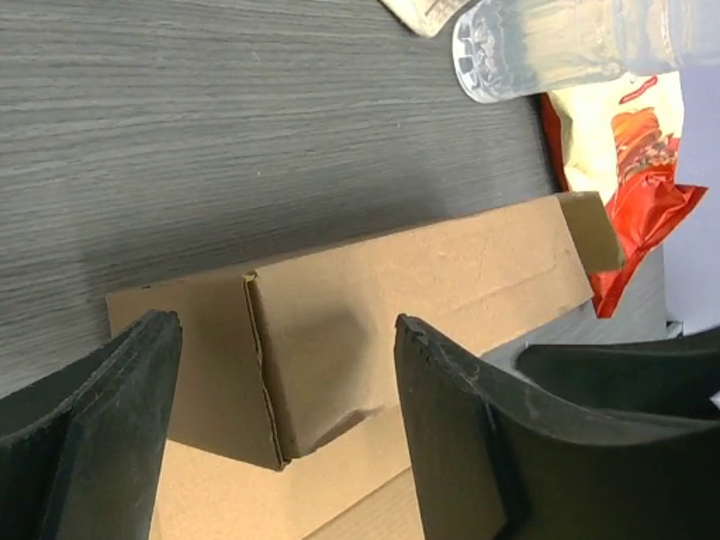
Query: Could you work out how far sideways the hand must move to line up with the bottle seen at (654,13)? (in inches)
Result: About 7.1 inches to the right, I think.
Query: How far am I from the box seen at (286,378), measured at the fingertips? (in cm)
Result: I estimate 1.6 centimetres.
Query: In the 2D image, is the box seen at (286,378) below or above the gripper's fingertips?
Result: In the 2D image, the box seen at (286,378) is below the gripper's fingertips.
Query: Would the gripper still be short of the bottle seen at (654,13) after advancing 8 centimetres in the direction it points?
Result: yes
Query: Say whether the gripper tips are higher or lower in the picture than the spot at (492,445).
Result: The gripper tips are higher in the picture.
